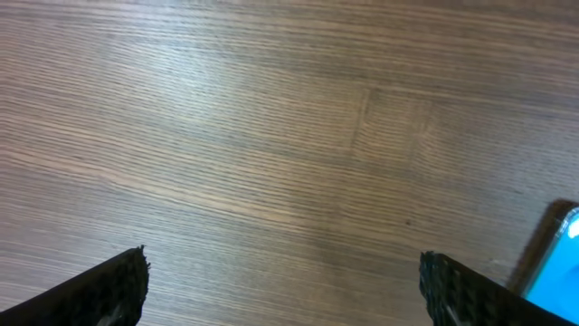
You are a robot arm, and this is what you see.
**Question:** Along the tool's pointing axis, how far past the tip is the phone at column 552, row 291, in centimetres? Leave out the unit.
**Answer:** 5.7

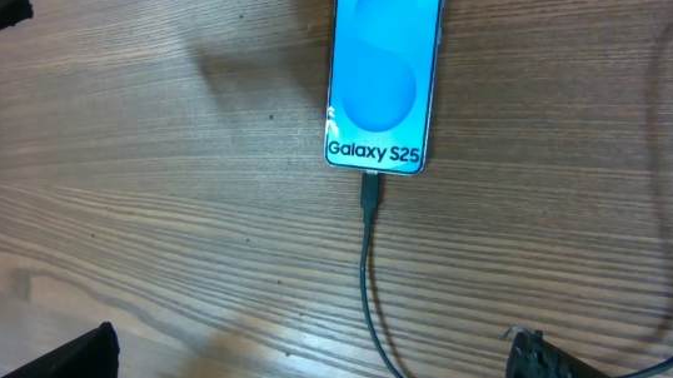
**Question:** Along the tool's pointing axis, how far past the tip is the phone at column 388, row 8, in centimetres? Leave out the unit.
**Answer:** 20.6

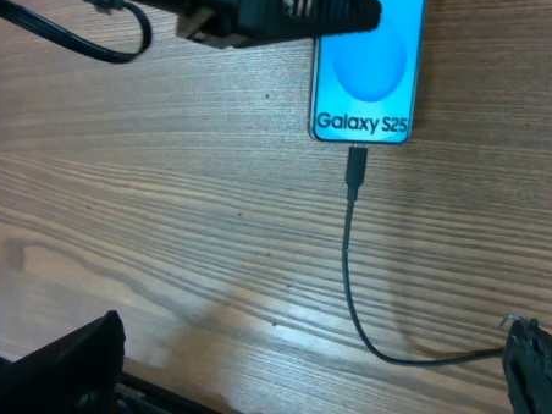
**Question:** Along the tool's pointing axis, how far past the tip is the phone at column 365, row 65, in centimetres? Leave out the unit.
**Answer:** 16.9

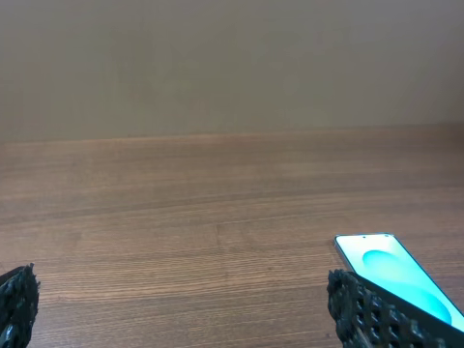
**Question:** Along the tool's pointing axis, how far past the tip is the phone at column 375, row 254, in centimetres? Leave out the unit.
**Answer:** 19.1

